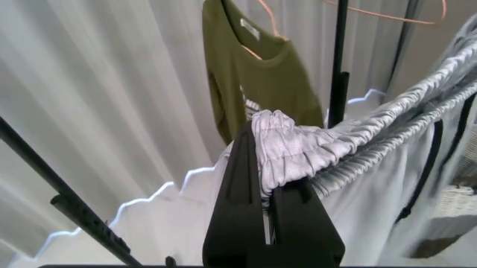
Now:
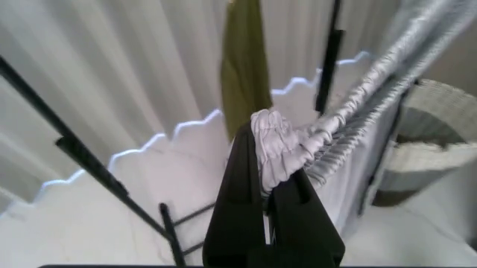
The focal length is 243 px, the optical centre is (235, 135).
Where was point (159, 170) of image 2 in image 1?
[167, 219]
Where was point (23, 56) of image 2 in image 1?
[39, 111]
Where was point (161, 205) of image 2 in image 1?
[168, 258]
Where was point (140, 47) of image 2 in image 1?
[150, 97]
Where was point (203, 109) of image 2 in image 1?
[213, 156]
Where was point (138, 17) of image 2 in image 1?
[148, 70]
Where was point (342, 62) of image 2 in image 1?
[351, 101]
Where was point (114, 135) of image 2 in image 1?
[123, 183]
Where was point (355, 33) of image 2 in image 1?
[362, 74]
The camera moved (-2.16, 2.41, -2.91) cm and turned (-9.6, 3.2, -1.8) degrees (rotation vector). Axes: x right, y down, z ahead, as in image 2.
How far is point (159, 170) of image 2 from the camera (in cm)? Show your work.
In image 1: (167, 219)
Lens distortion: small
Without the rotation = (167, 219) rotated by (9.6, -3.2, 1.8) degrees = (153, 174)
Shift in x = 153 - 159 = -6 px, too small to triangulate
Estimated depth: about 133.5 cm
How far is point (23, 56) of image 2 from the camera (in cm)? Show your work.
In image 1: (39, 111)
Lens distortion: small
Without the rotation = (39, 111) rotated by (9.6, -3.2, 1.8) degrees = (10, 59)
Shift in x = 10 - 23 = -13 px
Pixels from centre = 10 - 235 = -225 px
Depth = (focal length * move right - pixels from centre * move ahead) / shift = (243 * (-2.16) - (-225) * (-2.91)) / (-13) = (-524.88 - 654.75) / (-13) = -1179.63 / (-13) = 90.7 cm
